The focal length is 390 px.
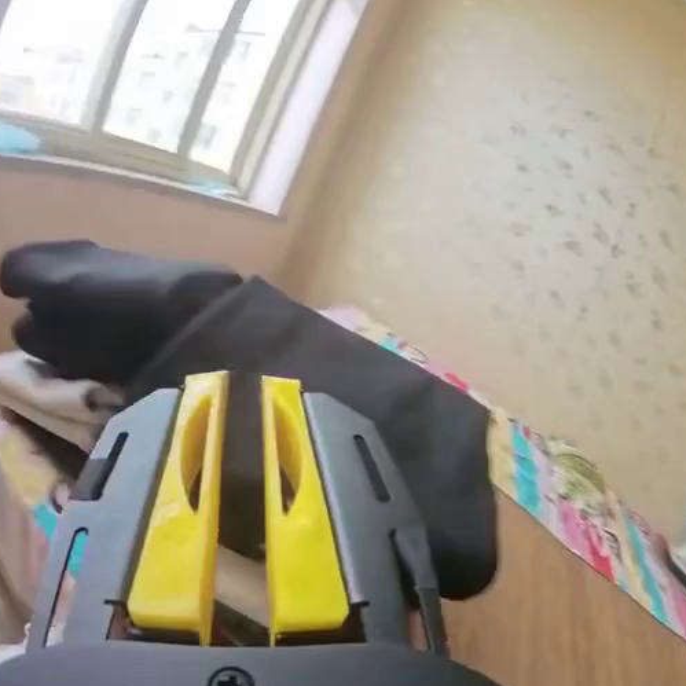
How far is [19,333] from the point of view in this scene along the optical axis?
0.291m

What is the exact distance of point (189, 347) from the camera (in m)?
0.314

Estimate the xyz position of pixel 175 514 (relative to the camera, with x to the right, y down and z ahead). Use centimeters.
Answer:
(-3.3, 3.5, 6.9)

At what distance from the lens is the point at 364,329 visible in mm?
1642

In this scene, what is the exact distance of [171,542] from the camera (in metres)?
0.063

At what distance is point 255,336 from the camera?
1.125ft

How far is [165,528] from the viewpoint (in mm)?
65

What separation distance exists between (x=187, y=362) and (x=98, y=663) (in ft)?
0.958

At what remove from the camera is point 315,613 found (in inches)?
2.29

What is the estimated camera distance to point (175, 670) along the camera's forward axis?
0.126 feet

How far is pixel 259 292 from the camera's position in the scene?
1.259ft

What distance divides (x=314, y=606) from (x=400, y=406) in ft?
0.915

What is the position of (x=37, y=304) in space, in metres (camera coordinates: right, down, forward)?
(-0.272, -0.043, 0.278)

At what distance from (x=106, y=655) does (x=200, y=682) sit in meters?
0.015

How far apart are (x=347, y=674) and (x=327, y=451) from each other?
0.054m

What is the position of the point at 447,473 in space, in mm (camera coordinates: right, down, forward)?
(87, 101, 298)
